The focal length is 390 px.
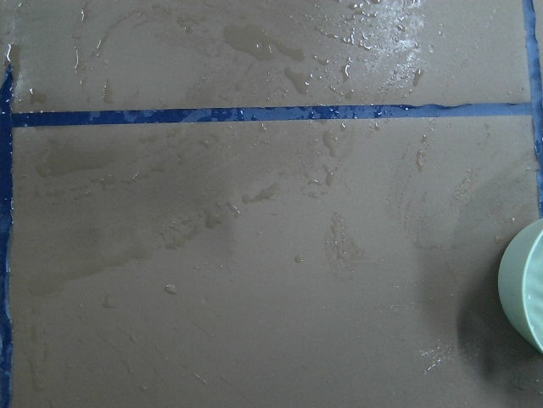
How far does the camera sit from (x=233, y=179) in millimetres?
289

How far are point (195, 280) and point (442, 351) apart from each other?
189 millimetres

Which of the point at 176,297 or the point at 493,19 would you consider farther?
the point at 493,19

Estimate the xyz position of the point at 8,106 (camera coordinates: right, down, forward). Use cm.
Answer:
(-18.9, -7.2, 28.3)

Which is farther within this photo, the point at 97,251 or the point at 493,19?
the point at 493,19

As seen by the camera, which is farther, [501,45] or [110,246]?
[501,45]

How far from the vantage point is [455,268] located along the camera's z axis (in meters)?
0.294

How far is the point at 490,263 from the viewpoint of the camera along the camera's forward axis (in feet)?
0.969

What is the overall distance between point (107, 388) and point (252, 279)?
127 millimetres

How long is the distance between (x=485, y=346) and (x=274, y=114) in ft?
0.763

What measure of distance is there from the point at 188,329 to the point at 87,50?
0.706 ft

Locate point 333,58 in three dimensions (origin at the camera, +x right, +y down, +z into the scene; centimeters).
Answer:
(4.7, -11.1, 29.7)

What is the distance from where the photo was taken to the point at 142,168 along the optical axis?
0.938 feet

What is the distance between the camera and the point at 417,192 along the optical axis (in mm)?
295

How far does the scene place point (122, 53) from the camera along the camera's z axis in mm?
289

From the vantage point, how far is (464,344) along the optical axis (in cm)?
29.1

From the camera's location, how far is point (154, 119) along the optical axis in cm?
28.8

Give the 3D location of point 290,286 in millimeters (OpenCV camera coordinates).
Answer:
(14, 59, 287)

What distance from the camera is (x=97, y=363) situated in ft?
0.911

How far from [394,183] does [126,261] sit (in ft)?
0.667

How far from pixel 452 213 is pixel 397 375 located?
12.6 centimetres
